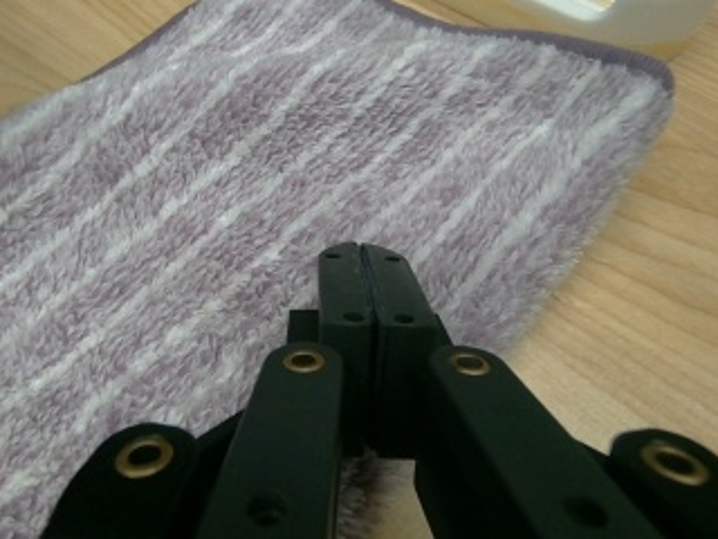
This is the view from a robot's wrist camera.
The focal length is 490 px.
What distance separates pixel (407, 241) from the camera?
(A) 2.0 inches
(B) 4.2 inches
B
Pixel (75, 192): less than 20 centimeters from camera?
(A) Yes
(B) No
A
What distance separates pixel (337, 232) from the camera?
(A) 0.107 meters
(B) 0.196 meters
A
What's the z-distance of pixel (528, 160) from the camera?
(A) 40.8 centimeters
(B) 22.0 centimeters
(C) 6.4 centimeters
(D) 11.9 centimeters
D
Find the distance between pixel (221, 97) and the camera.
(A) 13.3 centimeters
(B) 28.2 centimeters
A
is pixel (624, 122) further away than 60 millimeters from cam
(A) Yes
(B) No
A
